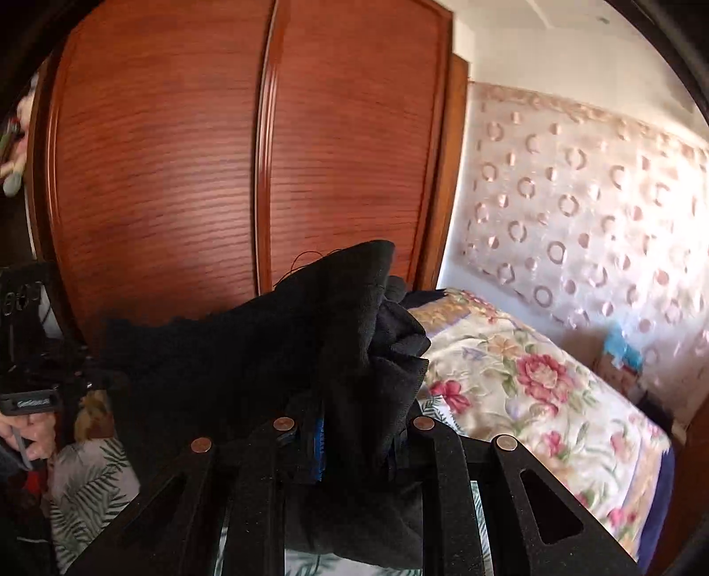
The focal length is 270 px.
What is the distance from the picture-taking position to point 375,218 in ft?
3.323

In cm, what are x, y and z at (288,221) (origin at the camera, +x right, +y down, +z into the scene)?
(-20.2, -25.2, 82.7)

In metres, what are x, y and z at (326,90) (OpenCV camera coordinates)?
(-0.082, -0.650, 0.661)

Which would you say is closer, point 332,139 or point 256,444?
point 256,444

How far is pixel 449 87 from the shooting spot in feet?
2.835

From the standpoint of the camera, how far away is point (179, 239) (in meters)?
0.672

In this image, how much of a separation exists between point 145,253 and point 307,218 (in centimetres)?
52.8

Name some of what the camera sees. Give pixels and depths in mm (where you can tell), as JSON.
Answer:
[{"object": "glossy ribbed wooden wardrobe", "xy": [177, 169], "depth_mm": 575}, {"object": "smooth printed cloth bedspread", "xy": [532, 390]}]

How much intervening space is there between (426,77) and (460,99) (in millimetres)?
228

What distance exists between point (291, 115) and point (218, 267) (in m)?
0.515

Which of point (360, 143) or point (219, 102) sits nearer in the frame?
point (219, 102)

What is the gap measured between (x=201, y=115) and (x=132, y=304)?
0.595m

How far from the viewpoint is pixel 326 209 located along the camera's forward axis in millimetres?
879

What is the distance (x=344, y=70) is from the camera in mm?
647

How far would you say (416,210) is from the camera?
111.4 cm

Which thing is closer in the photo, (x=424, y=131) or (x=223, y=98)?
(x=223, y=98)

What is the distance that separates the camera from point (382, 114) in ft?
2.628

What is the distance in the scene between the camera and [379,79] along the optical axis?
0.720m
